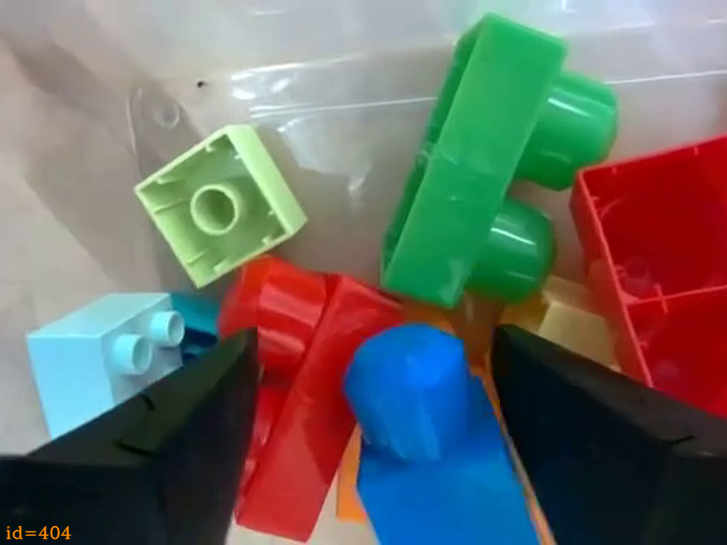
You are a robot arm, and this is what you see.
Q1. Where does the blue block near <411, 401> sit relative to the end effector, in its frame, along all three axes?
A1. 4 mm to the right, 3 mm down and 13 mm back.

